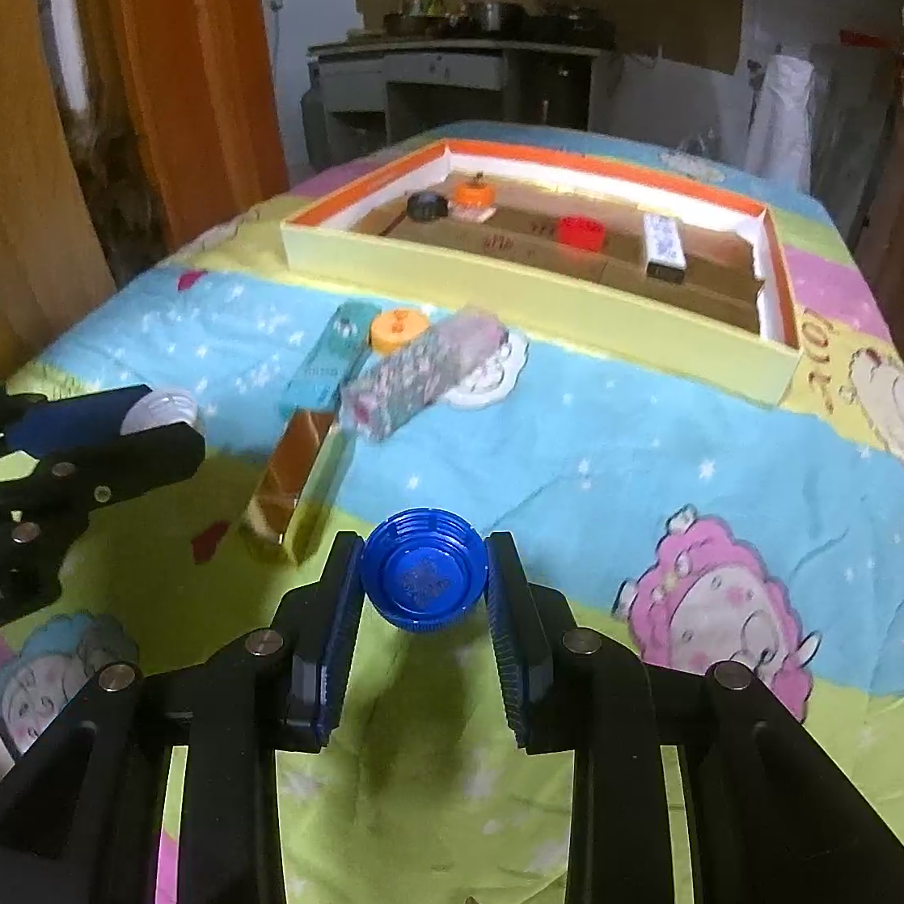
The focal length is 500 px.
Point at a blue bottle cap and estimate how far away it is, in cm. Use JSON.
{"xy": [425, 562], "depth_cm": 11.2}
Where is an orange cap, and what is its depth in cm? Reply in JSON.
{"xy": [394, 328], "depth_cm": 23.9}
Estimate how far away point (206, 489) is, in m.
0.187
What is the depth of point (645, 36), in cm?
147.1
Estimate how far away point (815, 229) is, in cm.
38.2
